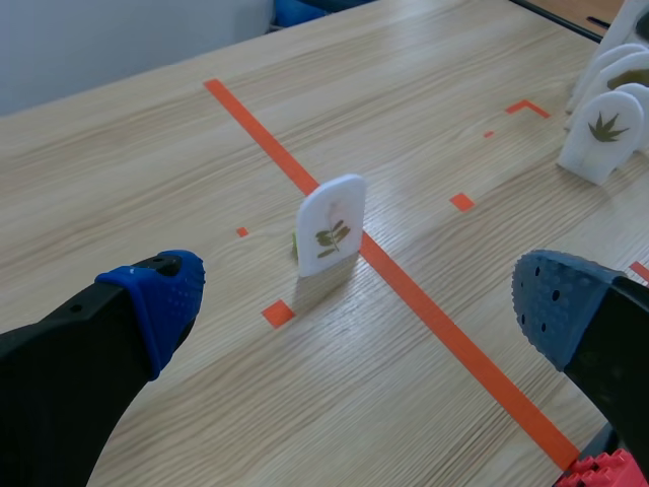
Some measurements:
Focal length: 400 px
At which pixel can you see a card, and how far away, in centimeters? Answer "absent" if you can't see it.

(x=332, y=224), 30.5 centimeters

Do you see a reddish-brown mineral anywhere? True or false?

false

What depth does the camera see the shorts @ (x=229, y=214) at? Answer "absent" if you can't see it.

absent

